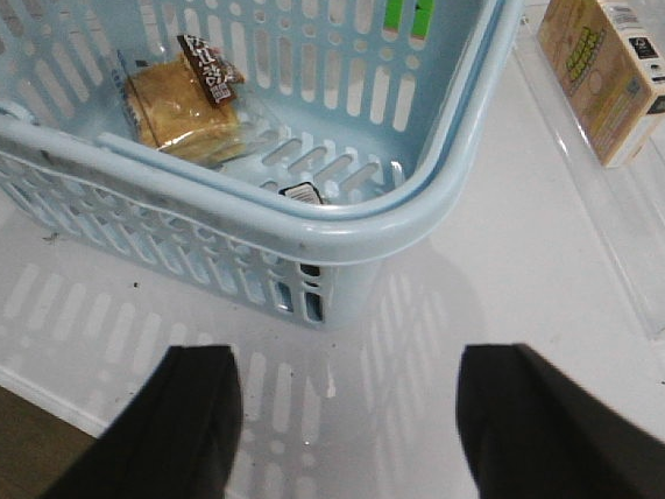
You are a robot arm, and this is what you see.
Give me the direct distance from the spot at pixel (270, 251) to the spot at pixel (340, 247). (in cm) 2.9
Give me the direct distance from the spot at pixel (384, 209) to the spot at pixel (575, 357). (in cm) 23.8
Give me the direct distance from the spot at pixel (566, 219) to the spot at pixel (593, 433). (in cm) 38.9
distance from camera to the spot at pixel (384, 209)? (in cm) 21.4
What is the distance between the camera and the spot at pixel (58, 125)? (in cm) 42.6
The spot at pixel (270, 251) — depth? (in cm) 22.2
